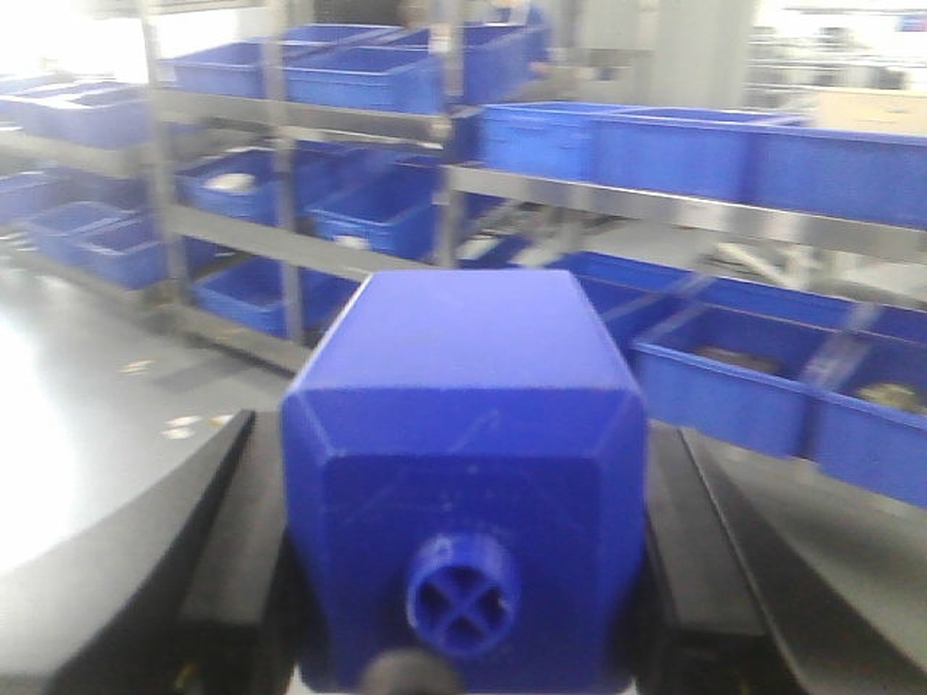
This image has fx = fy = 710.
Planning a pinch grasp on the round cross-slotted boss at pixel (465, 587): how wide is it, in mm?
About 13 millimeters across.
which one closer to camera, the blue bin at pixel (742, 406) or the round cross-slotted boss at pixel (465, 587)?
The nearer one is the round cross-slotted boss.
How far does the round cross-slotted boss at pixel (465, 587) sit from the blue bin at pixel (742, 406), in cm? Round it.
Just about 150 centimeters.
